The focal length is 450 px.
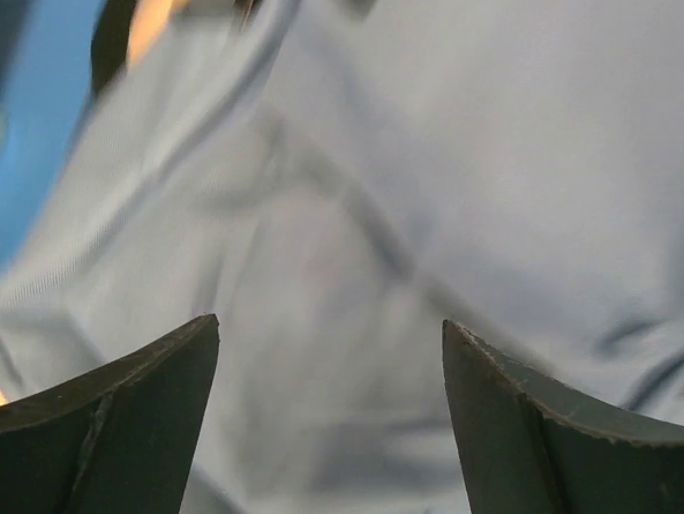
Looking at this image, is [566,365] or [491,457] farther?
[566,365]

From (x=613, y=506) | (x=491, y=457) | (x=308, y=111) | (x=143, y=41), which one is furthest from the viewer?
(x=143, y=41)

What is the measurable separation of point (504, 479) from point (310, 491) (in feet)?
0.475

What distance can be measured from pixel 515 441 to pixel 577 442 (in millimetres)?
24

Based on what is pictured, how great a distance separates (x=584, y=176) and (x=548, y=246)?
3.5cm

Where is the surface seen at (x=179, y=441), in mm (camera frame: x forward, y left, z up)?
(114, 41, -47)

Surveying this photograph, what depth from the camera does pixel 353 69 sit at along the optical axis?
0.230 meters

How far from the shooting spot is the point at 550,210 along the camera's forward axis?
0.671 feet

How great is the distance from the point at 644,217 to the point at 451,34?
121mm

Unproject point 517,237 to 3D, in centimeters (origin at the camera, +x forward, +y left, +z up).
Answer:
(21.1, -8.3, 0.9)

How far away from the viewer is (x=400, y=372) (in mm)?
217

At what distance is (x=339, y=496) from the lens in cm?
20.6

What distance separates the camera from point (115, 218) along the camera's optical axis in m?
0.231

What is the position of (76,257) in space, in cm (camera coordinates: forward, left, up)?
(23.0, 13.5, 0.0)

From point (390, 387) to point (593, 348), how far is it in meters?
0.095

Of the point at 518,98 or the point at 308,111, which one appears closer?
the point at 518,98

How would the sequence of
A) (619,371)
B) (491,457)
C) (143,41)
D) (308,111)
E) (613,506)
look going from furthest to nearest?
(143,41) → (308,111) → (619,371) → (491,457) → (613,506)

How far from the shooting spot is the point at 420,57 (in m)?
0.219

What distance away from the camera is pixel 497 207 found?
0.701 feet

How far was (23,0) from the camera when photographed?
0.876 feet

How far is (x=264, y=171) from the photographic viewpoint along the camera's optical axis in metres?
0.228

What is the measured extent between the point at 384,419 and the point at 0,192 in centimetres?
26.4

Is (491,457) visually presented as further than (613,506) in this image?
Yes
